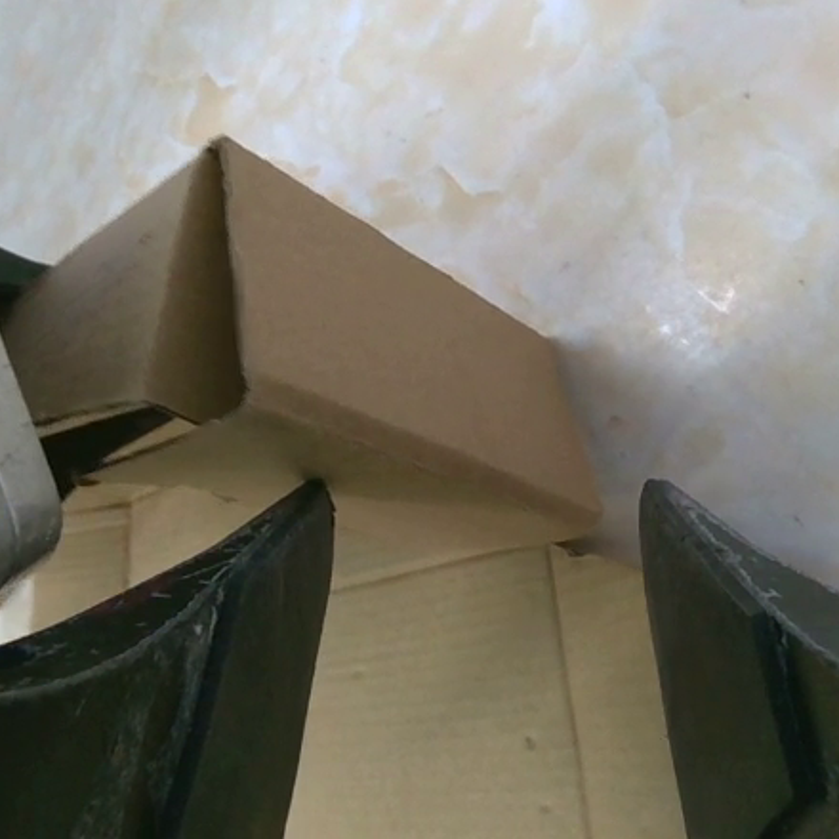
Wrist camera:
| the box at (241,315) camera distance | 11.9 centimeters |
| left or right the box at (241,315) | left |
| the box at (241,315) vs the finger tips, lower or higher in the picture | higher |
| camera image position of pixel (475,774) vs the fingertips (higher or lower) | lower |
